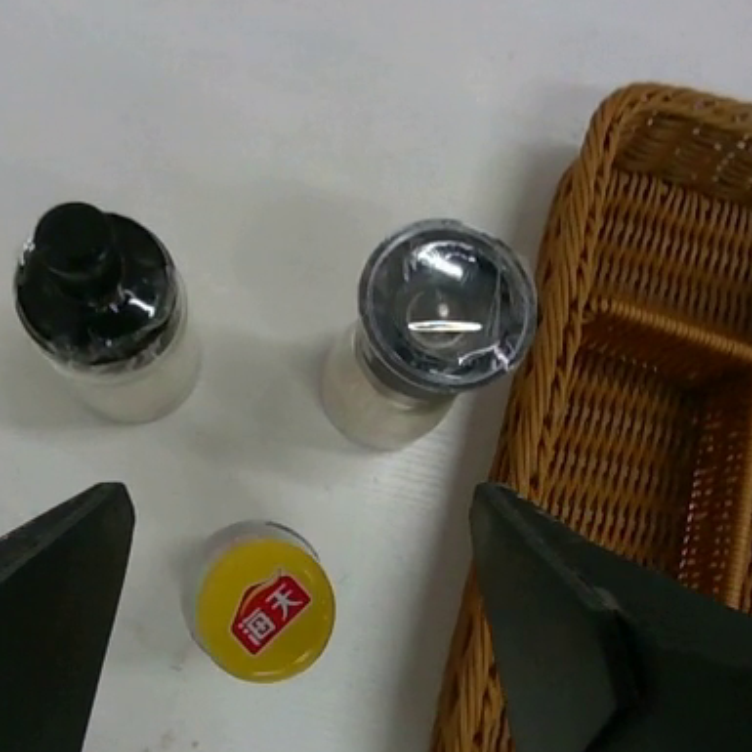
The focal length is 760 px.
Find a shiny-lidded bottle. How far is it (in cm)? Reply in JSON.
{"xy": [98, 288], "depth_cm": 25.4}
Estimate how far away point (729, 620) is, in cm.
8.0
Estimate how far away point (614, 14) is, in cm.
44.7
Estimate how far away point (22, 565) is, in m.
0.098
